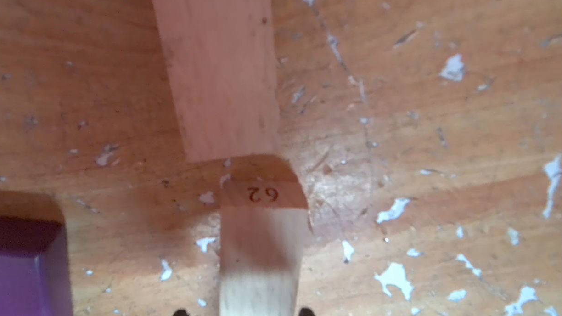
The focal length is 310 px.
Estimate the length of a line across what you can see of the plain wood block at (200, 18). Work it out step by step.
Real size ~ 2.5 cm
Opposite edges: (157, 23), (271, 11)
Apparent size = sqrt((271 - 157)**2 + (23 - 11)**2) = 115 px
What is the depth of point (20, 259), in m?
0.088
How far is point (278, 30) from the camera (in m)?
0.080
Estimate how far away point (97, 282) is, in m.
0.110
